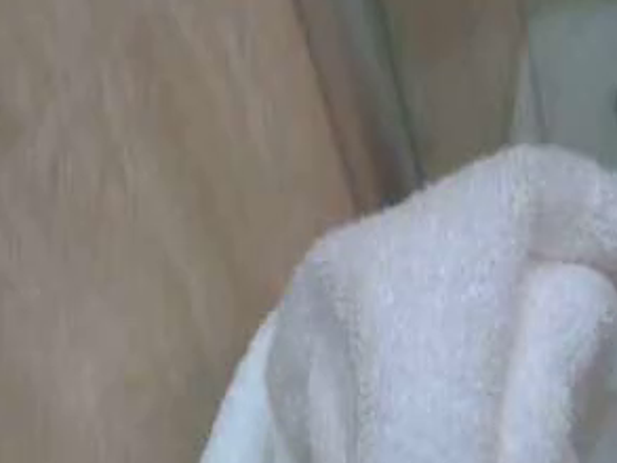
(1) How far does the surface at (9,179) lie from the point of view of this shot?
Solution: 8.6 inches
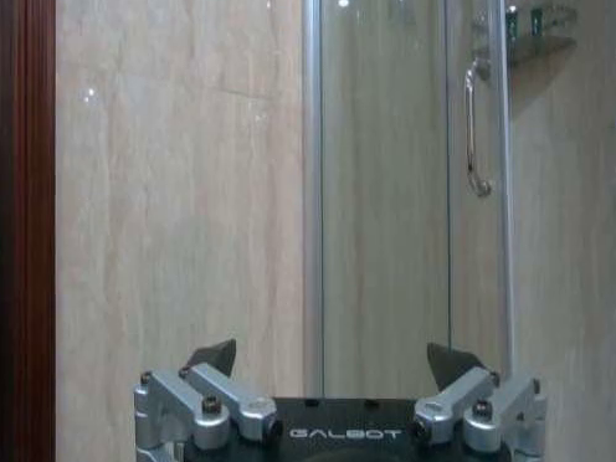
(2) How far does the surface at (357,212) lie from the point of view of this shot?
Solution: 33.7 inches
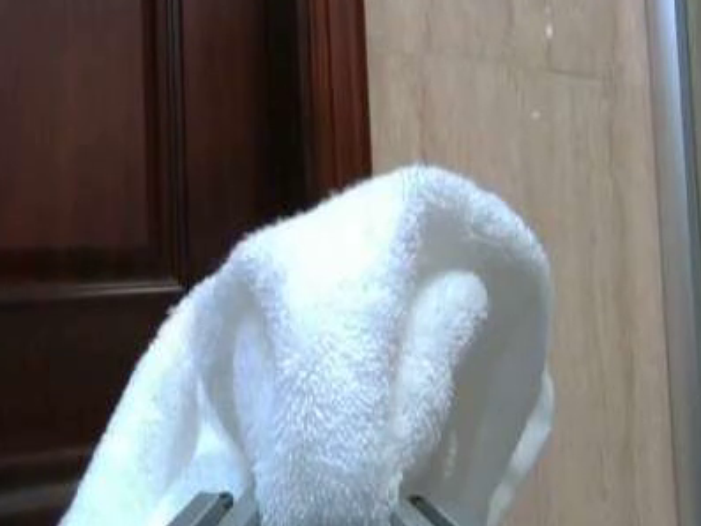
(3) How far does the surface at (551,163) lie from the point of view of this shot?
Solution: 32.4 inches
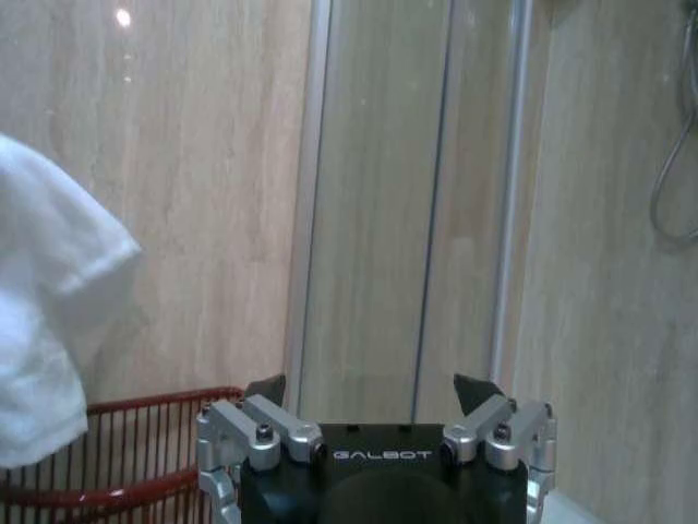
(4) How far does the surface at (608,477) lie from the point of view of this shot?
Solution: 37.7 inches
